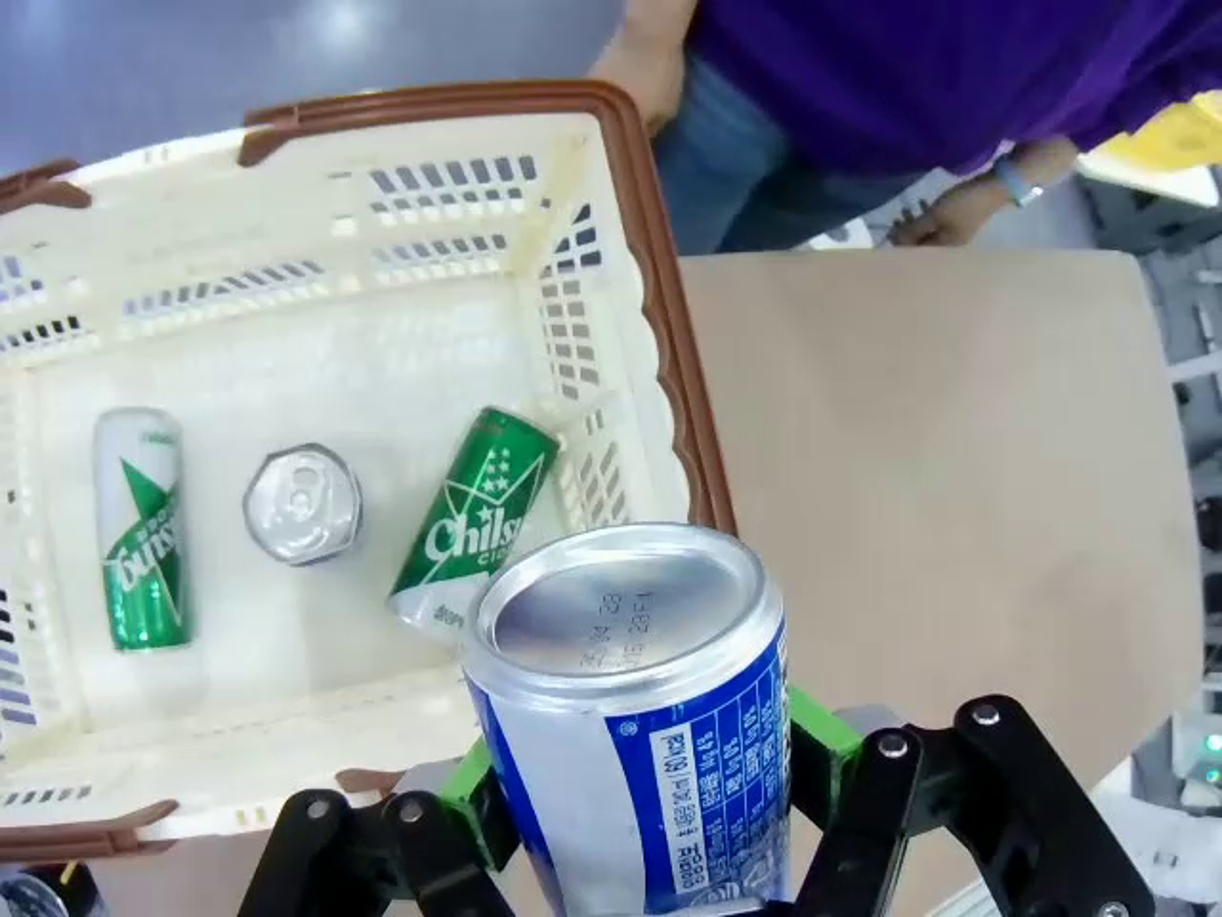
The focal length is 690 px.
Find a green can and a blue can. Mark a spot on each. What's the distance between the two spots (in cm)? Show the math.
Green can: at (474, 518), depth ≈ 37.1 cm
Blue can: at (640, 734), depth ≈ 8.6 cm
Offset in the image plane ≈ 7.9 cm
Depth offset = 37.1 - 8.6 = 28.5 cm
Distance = sqrt(offset in the image plane^2 + depth offset^2) = sqrt(7.9^2 + 28.5^2) = 29.6 cm
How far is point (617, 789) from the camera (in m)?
0.089
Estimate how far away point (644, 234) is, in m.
0.256
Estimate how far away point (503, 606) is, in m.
0.107
